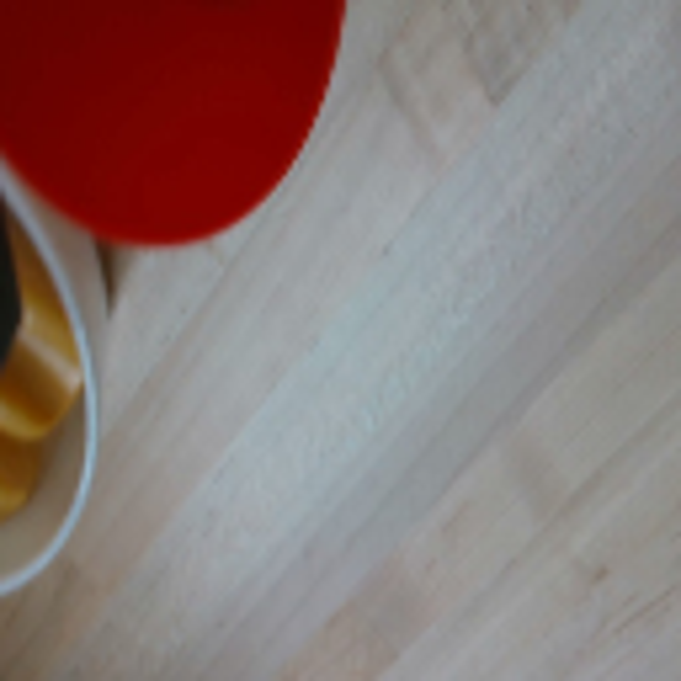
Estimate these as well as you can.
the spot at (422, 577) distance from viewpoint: 26cm
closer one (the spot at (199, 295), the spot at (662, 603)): the spot at (199, 295)
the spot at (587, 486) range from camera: 24cm
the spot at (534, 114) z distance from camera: 20cm
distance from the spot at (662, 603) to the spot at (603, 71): 16cm
